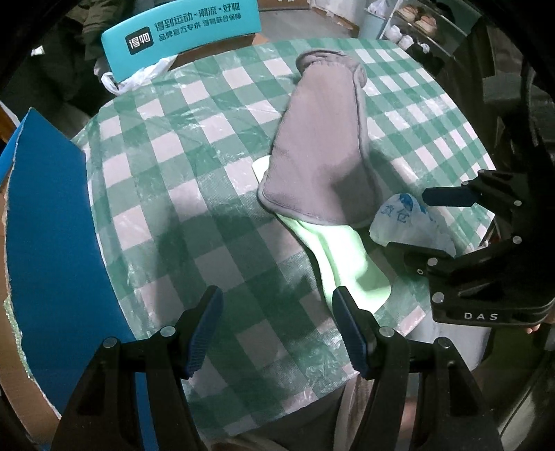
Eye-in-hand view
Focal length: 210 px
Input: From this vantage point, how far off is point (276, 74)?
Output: Estimated at 22.2cm.
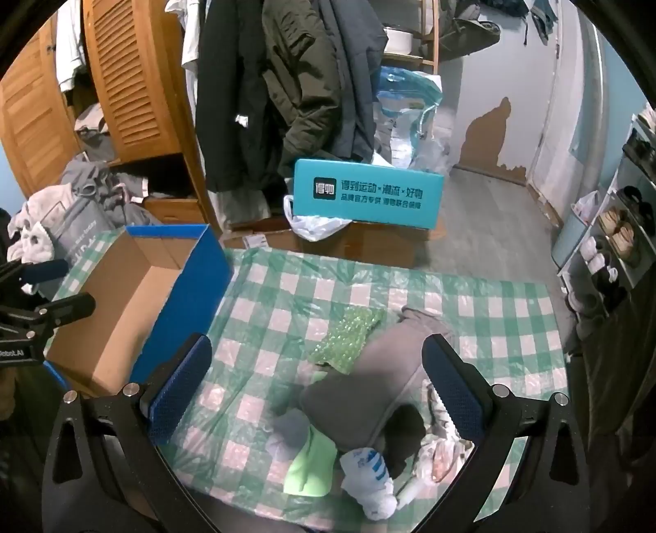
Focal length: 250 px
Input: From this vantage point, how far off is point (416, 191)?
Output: Estimated at 52.2cm.
